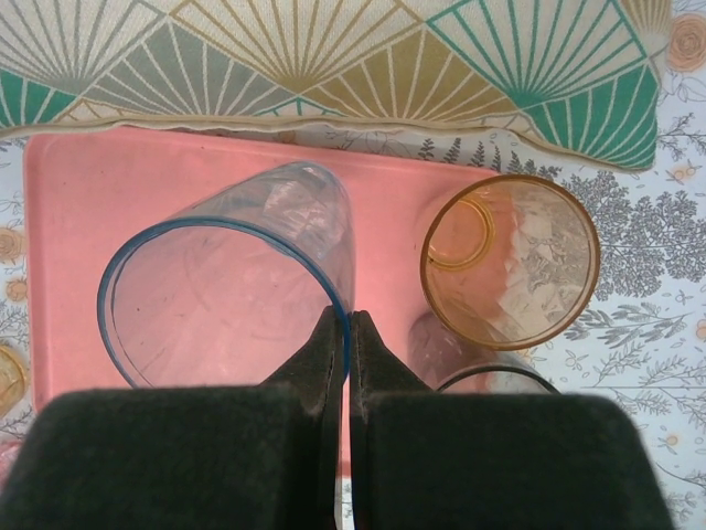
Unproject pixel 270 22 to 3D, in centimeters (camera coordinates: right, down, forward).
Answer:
(-4.0, -11.5, 20.6)

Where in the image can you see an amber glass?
(511, 260)

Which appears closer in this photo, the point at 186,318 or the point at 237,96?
the point at 186,318

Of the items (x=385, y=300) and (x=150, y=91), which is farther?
(x=385, y=300)

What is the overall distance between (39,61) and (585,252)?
0.288 meters

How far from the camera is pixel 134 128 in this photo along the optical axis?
12.92 inches

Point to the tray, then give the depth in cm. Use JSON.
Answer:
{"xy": [66, 221], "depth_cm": 34.6}

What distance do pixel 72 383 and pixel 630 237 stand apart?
1.572 ft

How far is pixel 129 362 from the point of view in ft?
0.488

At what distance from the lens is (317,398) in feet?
0.244

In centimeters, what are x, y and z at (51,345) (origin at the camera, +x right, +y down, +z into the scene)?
(-26.0, 7.0, 36.8)

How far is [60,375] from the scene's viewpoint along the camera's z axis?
0.373 metres

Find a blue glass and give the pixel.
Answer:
(226, 294)

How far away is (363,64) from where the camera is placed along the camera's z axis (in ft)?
0.718

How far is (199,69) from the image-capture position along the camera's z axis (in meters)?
0.225

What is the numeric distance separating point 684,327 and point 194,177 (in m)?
0.410

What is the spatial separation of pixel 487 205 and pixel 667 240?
5.77 inches

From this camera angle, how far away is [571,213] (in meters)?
0.198

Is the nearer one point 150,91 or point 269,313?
point 269,313

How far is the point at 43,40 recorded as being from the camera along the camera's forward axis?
8.45 inches
